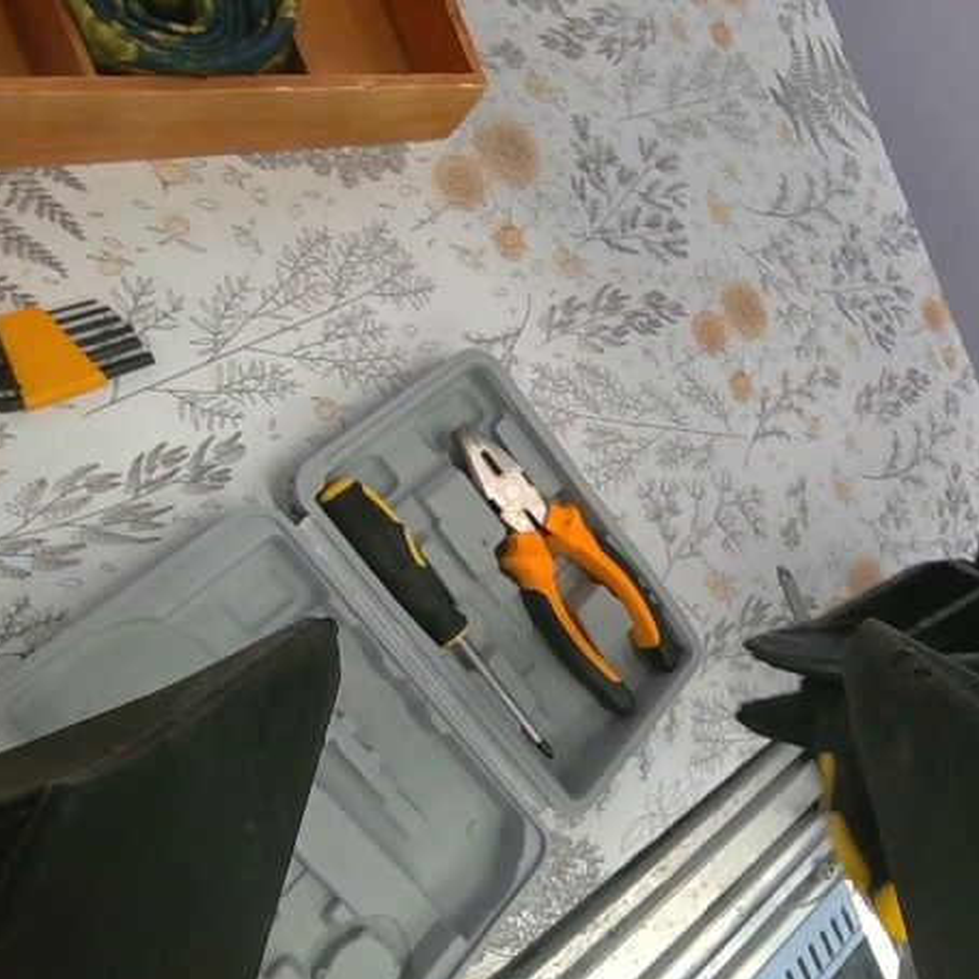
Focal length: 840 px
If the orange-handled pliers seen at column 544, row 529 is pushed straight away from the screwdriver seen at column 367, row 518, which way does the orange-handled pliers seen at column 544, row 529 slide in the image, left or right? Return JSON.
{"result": "right"}
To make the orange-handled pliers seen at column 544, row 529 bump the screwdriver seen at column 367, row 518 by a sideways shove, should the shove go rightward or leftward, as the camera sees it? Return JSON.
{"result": "leftward"}
